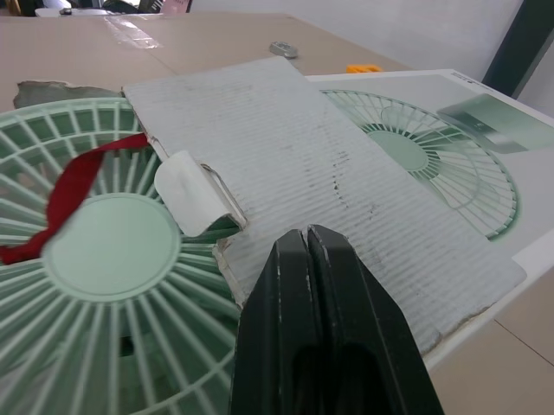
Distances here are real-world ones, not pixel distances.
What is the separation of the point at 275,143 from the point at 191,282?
64mm

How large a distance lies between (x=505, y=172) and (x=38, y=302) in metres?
0.186

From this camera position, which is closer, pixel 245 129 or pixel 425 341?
pixel 425 341

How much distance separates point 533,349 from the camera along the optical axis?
183mm

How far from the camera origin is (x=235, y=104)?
147mm

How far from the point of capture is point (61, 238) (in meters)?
0.100

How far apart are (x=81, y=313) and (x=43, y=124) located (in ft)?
0.260

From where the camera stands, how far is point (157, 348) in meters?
0.090

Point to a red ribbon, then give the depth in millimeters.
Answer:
[74,187], 112 millimeters

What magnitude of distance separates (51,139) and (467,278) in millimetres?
151

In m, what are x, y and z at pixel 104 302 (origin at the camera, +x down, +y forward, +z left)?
(0.025, 0.090, 0.047)

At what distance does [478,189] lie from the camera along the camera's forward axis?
0.467ft

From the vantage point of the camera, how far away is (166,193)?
10.6 centimetres

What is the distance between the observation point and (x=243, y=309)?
72mm

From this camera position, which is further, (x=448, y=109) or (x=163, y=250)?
(x=448, y=109)

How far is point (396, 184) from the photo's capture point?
0.130 meters

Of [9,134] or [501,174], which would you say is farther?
[501,174]

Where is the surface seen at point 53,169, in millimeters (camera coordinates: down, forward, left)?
(-15, 117, 79)
